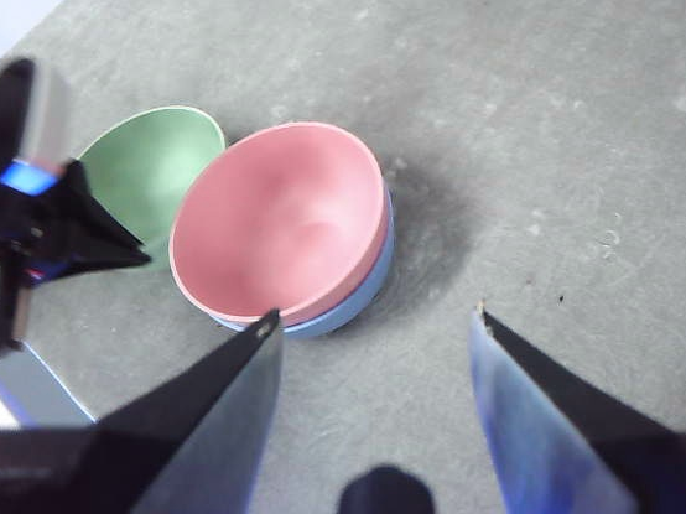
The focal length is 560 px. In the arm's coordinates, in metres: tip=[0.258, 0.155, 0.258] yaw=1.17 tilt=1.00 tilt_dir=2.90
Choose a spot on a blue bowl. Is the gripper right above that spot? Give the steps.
Blue bowl: at (344, 312)
Where the gripper would land: (468, 496)
Gap right in the picture ≈ -0.066 m
Gap up in the picture ≈ 0.099 m
Picture right, in the arm's axes = (cos(yaw), sin(yaw)) = (cos(1.17), sin(1.17)) = (0.390, 0.921)
Picture up, in the arm's axes = (-sin(yaw), cos(yaw)) = (-0.921, 0.390)
Move = gap right × picture right + gap up × picture up = -0.066 × (0.390, 0.921) + 0.099 × (-0.921, 0.390) = (-0.117, -0.022) m
New position = tip + move = (0.258, 0.155) + (-0.117, -0.022) = (0.141, 0.133) m
Distance to move = √((-0.117)² + (-0.022)²) = 0.119 m
Lined up (within 0.02 m)? 0.119 ≥ 0.02, so no
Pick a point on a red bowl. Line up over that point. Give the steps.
Red bowl: at (281, 226)
Where the gripper would land: (468, 496)
Gap right in the picture ≈ -0.126 m
Gap up in the picture ≈ 0.187 m
Picture right, in the arm's axes = (cos(yaw), sin(yaw)) = (cos(1.17), sin(1.17)) = (0.390, 0.921)
Picture up, in the arm's axes = (-sin(yaw), cos(yaw)) = (-0.921, 0.390)
Move = gap right × picture right + gap up × picture up = -0.126 × (0.390, 0.921) + 0.187 × (-0.921, 0.390) = (-0.221, -0.043) m
New position = tip + move = (0.258, 0.155) + (-0.221, -0.043) = (0.037, 0.112) m
Distance to move = √((-0.221)² + (-0.043)²) = 0.225 m
Already lined up (within 0.02 m)? 0.225 ≥ 0.02, so no
